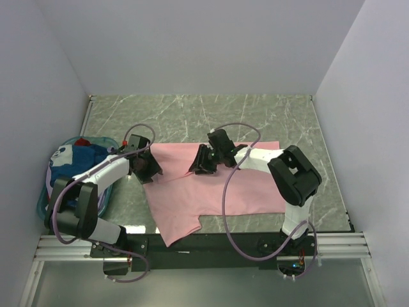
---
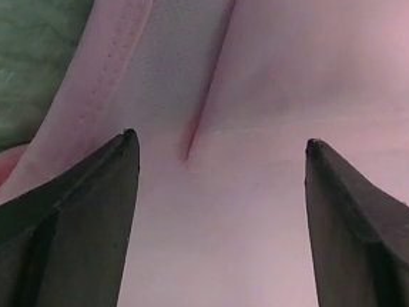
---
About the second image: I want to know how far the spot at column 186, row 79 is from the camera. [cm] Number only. 16.0
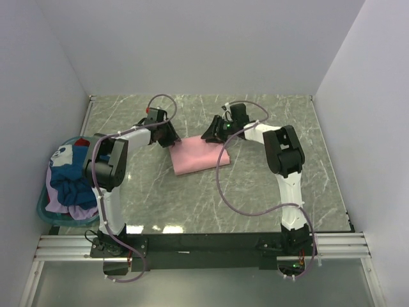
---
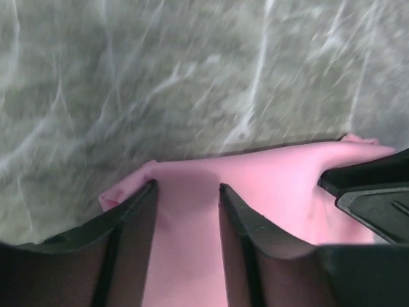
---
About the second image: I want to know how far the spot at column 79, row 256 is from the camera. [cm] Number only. 10.4
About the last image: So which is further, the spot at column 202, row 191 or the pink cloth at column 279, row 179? pink cloth at column 279, row 179
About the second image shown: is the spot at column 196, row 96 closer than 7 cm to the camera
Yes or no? no
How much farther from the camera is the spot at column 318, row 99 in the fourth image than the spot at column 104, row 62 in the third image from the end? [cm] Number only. 6.3
